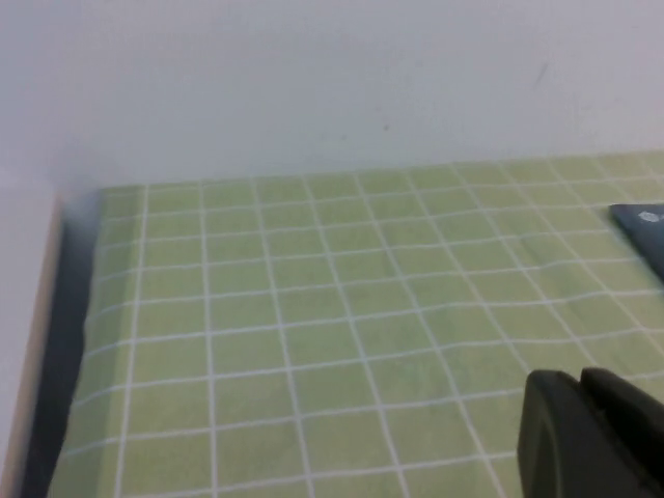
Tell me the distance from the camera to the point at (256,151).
63.8 cm

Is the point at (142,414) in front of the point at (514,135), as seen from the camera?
yes

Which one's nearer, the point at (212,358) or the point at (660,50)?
the point at (212,358)

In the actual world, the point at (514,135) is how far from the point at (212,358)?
42.0 cm

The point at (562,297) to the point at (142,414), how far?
32.5 cm

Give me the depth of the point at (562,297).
49.7 cm

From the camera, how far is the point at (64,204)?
63.6 cm

